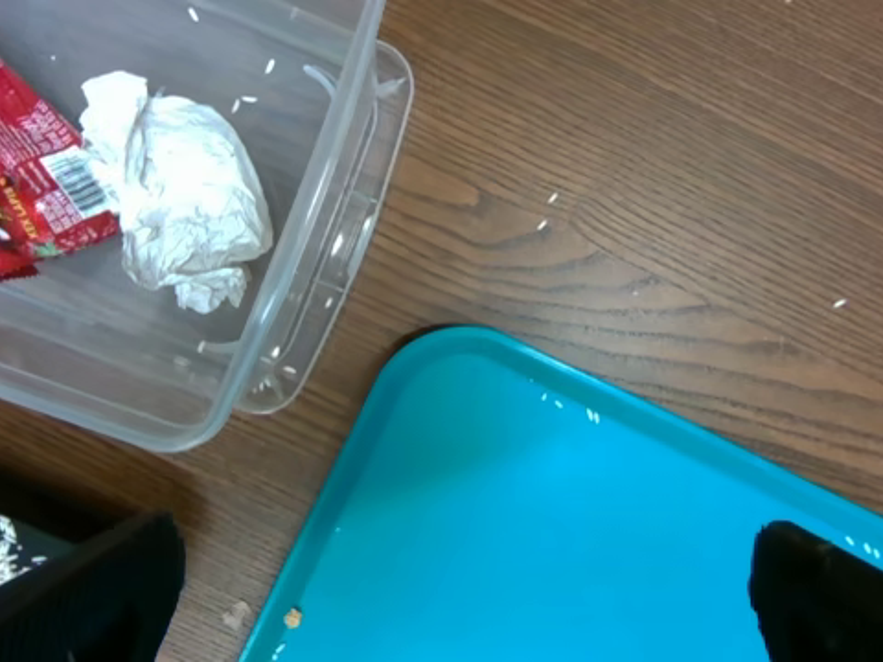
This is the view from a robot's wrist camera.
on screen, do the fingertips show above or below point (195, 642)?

above

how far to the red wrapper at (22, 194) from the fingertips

about 241 mm

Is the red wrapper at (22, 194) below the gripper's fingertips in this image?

no

